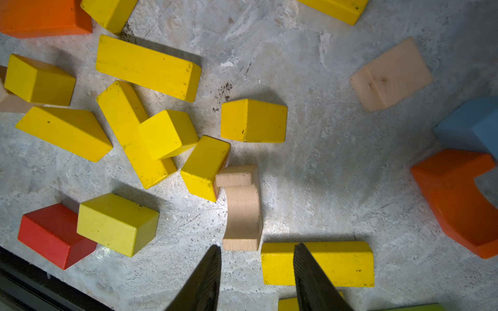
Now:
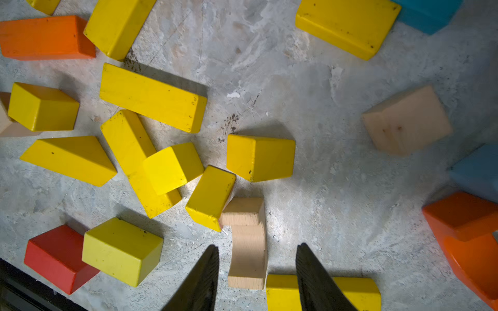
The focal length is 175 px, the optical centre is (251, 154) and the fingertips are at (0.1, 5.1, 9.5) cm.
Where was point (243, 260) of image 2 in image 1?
[238, 224]
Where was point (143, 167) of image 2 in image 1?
[138, 132]
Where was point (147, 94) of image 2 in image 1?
[142, 64]
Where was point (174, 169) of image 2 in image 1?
[169, 132]
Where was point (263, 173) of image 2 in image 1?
[256, 134]
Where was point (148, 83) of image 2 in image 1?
[144, 52]
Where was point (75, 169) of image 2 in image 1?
[71, 141]
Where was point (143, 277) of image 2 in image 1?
[138, 249]
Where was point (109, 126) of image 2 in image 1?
[105, 97]
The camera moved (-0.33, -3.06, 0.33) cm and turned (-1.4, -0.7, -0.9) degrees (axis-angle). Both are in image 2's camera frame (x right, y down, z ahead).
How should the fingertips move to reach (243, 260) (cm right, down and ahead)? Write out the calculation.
In image 1: (238, 224)
Lens distortion: small
Corrected for the turn = (238, 224) rotated by (1.4, 0.7, 0.9) degrees = (239, 219)
Shift in y = 219 - 260 = -41 px
Pixels from centre = 219 - 154 = 65 px
Depth = (focal length * move down - pixels from centre * move ahead) / shift = (175 * (-3.06) - 65 * 0.33) / (-41) = (-535.5 - 21.45) / (-41) = -556.95 / (-41) = 13.6 cm
Right of the camera ~ -0.6 cm
Down from the camera ~ 7.7 cm
From the fingertips = (right, down, depth) - fingertips = (-0.6, 7.7, 13.6) - (0.1, 5.1, 9.5) = (-0.7, 2.6, 4.1) cm
Is that point where the fingertips would close? no
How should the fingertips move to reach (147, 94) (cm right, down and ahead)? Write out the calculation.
In image 1: (142, 64)
Lens distortion: small
Corrected for the turn = (142, 64) rotated by (1.4, 0.7, 0.9) degrees = (145, 58)
Shift in y = 58 - 94 = -36 px
Pixels from centre = 58 - 154 = -96 px
Depth = (focal length * move down - pixels from centre * move ahead) / shift = (175 * (-3.06) - (-96) * 0.33) / (-36) = (-535.5 - (-31.68)) / (-36) = -503.82 / (-36) = 14.0 cm
Right of the camera ~ -8.4 cm
Down from the camera ~ -4.4 cm
From the fingertips = (right, down, depth) - fingertips = (-8.4, -4.4, 14.0) - (0.1, 5.1, 9.5) = (-8.5, -9.5, 4.5) cm
Is that point where the fingertips would close? no
